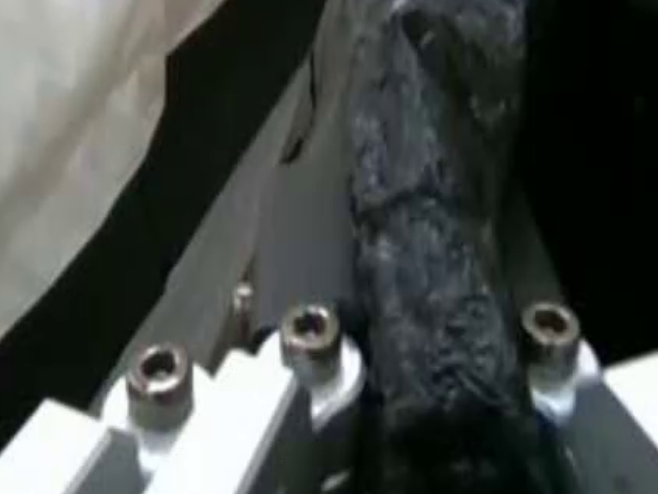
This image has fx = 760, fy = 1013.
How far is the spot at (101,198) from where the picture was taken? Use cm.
Roughly 37.6 cm
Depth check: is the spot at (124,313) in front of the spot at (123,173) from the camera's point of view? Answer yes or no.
No
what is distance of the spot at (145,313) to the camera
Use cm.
Roughly 50.7 cm
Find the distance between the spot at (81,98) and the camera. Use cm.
Roughly 34.7 cm
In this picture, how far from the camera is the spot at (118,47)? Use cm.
Roughly 36.8 cm
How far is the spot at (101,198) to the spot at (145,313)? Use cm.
Roughly 14.2 cm
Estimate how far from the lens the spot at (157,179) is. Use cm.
Roughly 49.6 cm
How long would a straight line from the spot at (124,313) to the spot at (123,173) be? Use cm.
Roughly 11.1 cm
